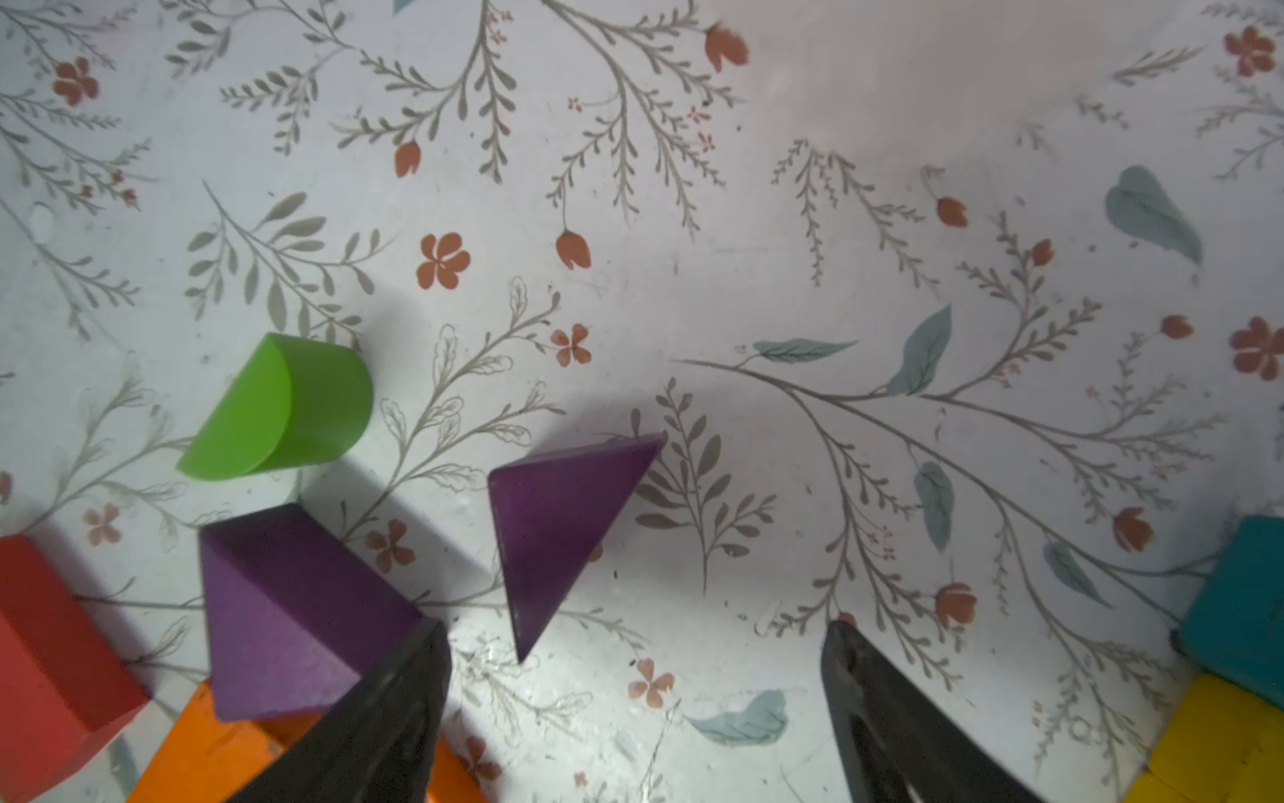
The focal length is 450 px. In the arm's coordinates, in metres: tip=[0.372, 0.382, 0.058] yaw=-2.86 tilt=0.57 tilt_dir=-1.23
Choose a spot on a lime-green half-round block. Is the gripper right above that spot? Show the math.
Lime-green half-round block: pixel (291, 413)
Where the gripper would land: (643, 597)
Gap right in the picture ≈ -0.083 m
Gap up in the picture ≈ 0.047 m
Picture right, in the arm's axes = (cos(yaw), sin(yaw)) = (cos(-2.86), sin(-2.86)) = (-0.961, -0.278)
Picture up, in the arm's axes = (-sin(yaw), cos(yaw)) = (0.278, -0.961)
Move = gap right × picture right + gap up × picture up = -0.083 × (-0.961, -0.278) + 0.047 × (0.278, -0.961) = (0.093, -0.022) m
Target = tip + move = (0.372, 0.382) + (0.093, -0.022) = (0.465, 0.360) m
Distance to move = √(0.093² + (-0.022)²) = 0.096 m
Lined up (within 0.02 m)? 0.096 ≥ 0.02, so no
